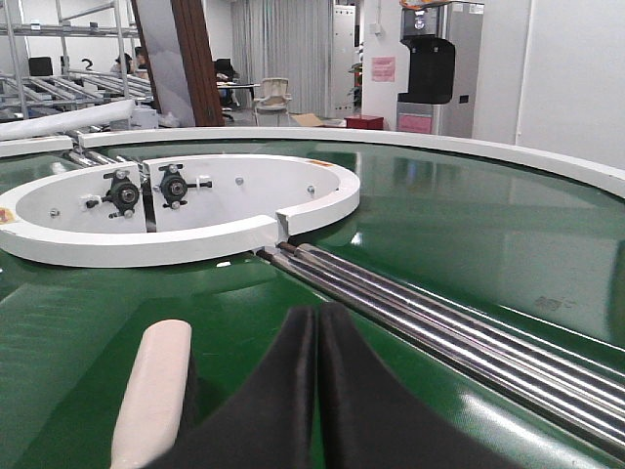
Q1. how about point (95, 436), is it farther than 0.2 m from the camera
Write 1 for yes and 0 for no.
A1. 1

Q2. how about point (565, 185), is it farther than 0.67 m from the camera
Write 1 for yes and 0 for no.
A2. 1

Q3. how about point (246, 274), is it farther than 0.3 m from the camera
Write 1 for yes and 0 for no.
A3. 1

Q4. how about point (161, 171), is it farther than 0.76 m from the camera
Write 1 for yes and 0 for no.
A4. 1

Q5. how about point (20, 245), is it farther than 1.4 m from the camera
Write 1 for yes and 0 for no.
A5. 0

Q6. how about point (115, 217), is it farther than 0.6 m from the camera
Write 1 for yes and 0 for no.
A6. 1

